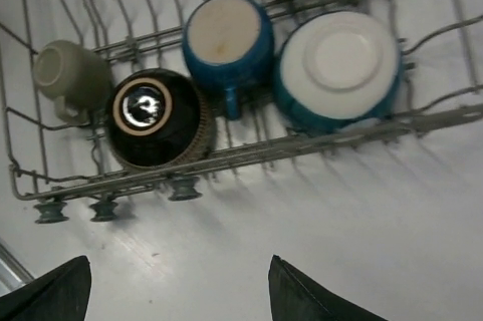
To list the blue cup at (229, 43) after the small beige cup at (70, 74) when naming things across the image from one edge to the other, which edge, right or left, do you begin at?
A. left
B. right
A
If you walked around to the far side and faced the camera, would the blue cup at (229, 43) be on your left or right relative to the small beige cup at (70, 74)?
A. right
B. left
B
